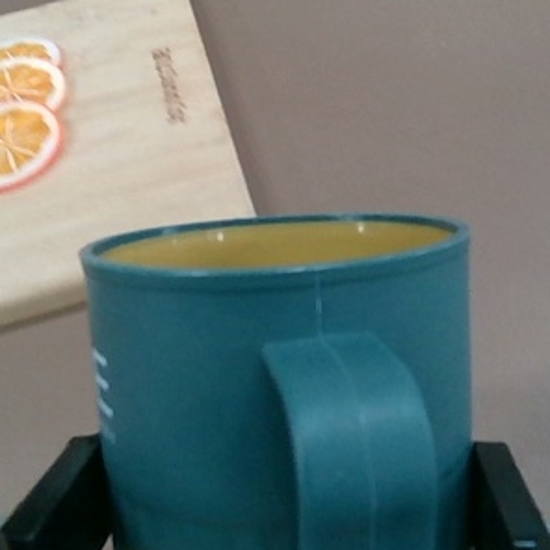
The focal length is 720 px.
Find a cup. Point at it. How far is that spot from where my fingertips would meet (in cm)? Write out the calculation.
Where the fingertips would meet: pixel (289, 492), depth ≈ 16.4 cm
Cup: pixel (281, 359), depth ≈ 11.3 cm
Forward = object depth - fingertip depth = 11.3 - 16.4 = -5.1 cm
Right of the fingertips ≈ 0.2 cm
Down from the fingertips ≈ -4.0 cm
Distance = sqrt(forward^2 + right^2 + down^2) = sqrt((-5.1)^2 + 0.2^2 + (-4.0)^2) = 6.5 cm
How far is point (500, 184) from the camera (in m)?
0.342
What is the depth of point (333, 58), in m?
0.419
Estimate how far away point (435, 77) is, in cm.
40.0
